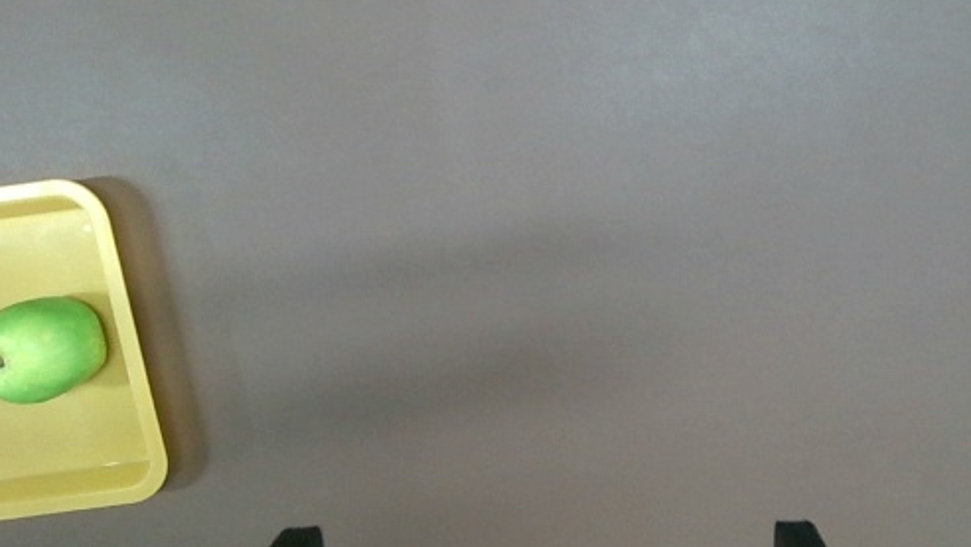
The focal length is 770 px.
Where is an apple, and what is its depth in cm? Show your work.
Location: (40, 346)
Edge pixels: (21, 302), (53, 397)
Span in pixels = √((53 − 21)² + (397 − 302)²) = 100 px
True span ≈ 7.5 cm
Depth = focal length × true span ÷ span in pixels = 770 × 7.5 ÷ 100 = 57.8 cm
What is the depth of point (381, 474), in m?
0.638
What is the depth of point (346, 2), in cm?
57.0
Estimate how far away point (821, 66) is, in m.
0.571
